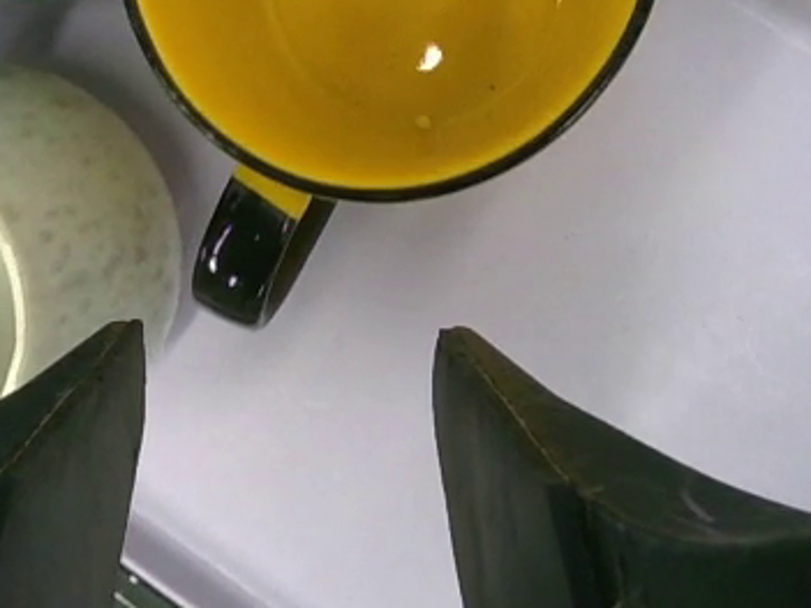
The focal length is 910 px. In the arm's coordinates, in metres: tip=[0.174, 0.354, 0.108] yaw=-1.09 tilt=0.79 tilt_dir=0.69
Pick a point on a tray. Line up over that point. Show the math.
Tray: pixel (770, 262)
Where the gripper would land: (364, 266)
Error right in the image ~ 0.100 m
Error up in the image ~ 0.003 m
Image right, in the arm's axes = (cos(yaw), sin(yaw)) = (cos(-1.09), sin(-1.09)) = (0.462, -0.887)
Image up, in the arm's axes = (-sin(yaw), cos(yaw)) = (0.887, 0.462)
Move = error right * image right + error up * image up = 0.100 * (0.462, -0.887) + 0.003 * (0.887, 0.462) = (0.049, -0.087) m
Target = tip + move = (0.174, 0.354) + (0.049, -0.087) = (0.223, 0.267) m
Length of the move = sqrt(0.049**2 + (-0.087)**2) = 0.100 m
Lined up already (within 0.02 m)? 0.100 >= 0.02, so no
